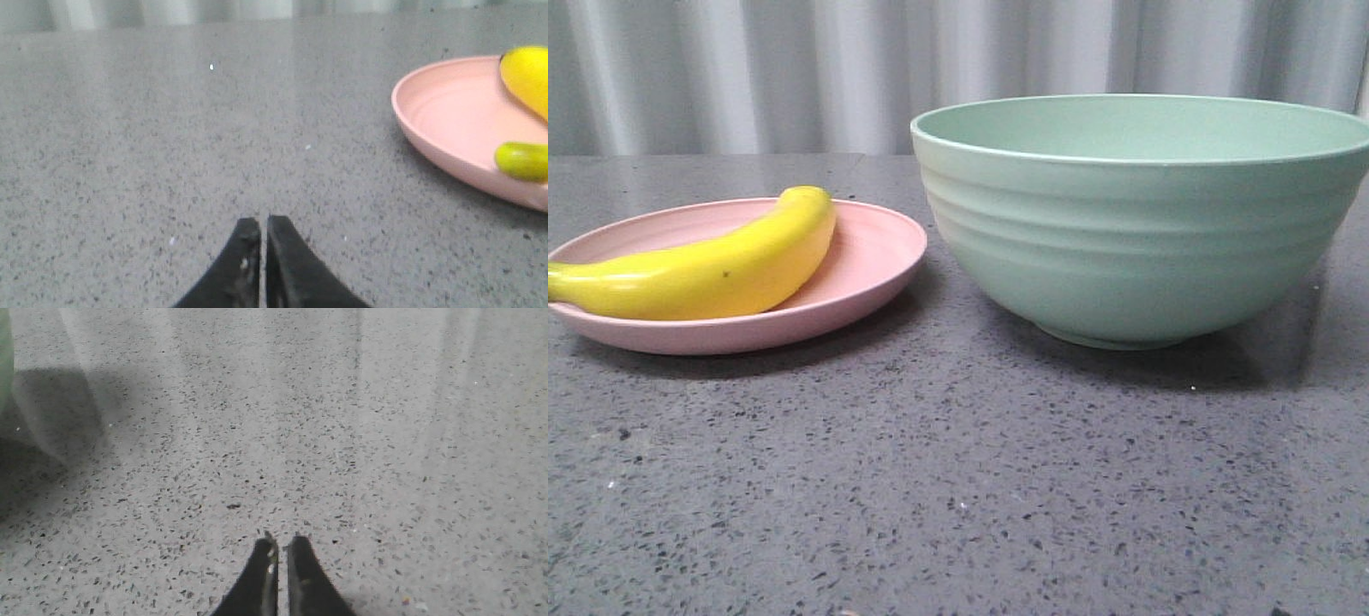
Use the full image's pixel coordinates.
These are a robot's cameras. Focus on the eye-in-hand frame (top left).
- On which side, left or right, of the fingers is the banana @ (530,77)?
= right
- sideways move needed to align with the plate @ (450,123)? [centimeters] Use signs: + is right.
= +14.0
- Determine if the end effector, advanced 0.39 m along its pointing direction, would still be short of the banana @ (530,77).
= Nope.
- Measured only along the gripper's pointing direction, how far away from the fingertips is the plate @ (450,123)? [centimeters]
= 20.8
